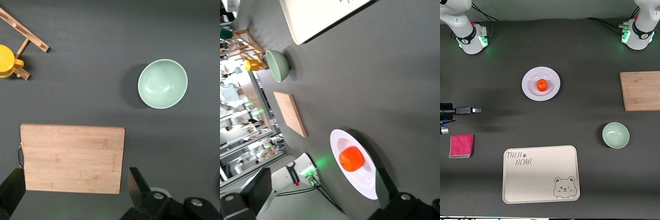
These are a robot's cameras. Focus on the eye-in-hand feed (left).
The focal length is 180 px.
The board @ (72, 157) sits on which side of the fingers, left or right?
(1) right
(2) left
2
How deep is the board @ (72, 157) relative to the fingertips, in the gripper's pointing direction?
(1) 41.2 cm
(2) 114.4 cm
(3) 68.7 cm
1
